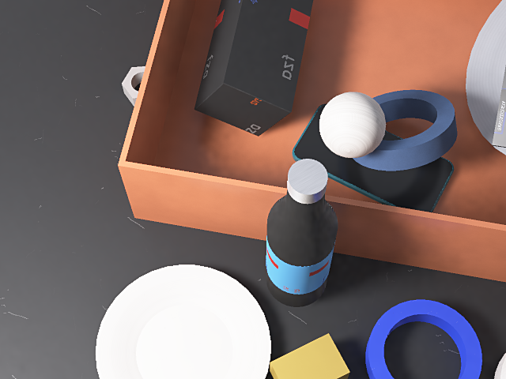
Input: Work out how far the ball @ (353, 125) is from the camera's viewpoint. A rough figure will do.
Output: Approx. 82 cm
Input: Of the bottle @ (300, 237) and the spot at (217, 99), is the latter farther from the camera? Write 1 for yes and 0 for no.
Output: 1
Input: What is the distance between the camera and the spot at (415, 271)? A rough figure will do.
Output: Approx. 89 cm
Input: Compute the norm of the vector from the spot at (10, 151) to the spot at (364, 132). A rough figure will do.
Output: Approx. 38 cm
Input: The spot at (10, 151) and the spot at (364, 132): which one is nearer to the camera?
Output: The spot at (364, 132)
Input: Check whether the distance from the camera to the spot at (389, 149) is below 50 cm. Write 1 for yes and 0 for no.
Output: 0
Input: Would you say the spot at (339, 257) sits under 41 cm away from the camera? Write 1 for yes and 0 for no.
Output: 0
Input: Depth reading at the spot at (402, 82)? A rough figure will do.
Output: Approx. 98 cm
